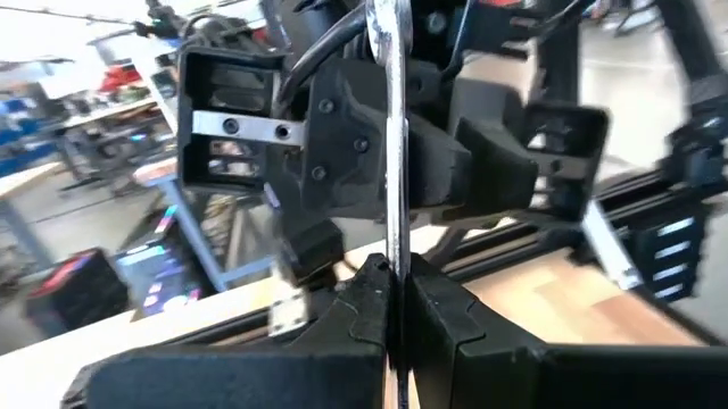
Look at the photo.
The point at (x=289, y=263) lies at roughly 451 millimeters from the camera.
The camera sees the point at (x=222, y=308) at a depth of 603 millimeters.
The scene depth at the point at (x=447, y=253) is 499 millimeters.
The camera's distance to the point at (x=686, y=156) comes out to 543 millimeters.
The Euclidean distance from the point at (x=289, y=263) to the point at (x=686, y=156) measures 596 millimeters.
